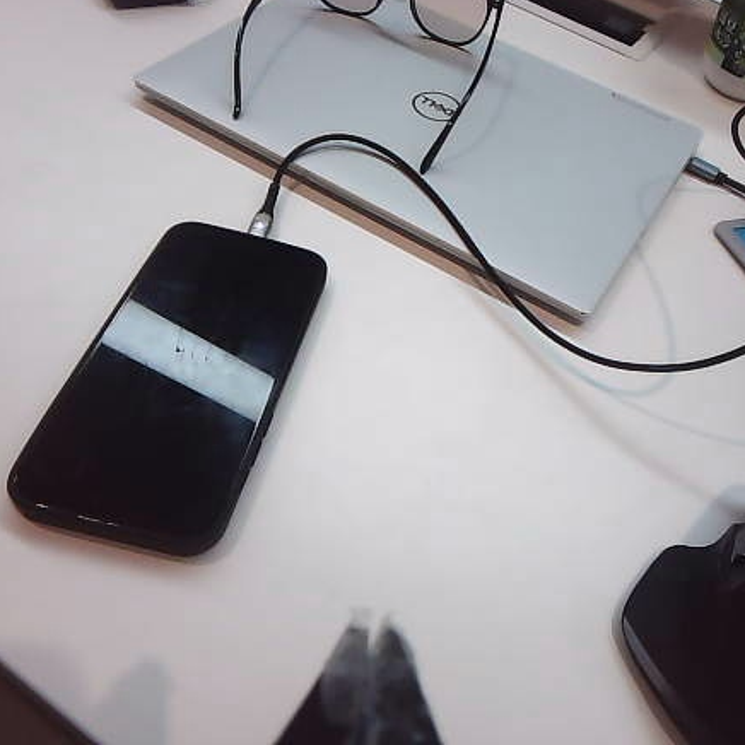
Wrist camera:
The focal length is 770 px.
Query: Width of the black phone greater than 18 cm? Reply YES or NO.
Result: NO.
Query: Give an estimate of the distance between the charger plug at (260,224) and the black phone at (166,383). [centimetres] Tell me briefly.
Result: Best guess: 10.8 cm.
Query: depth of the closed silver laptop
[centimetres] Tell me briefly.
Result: Its depth is about 46.9 cm.
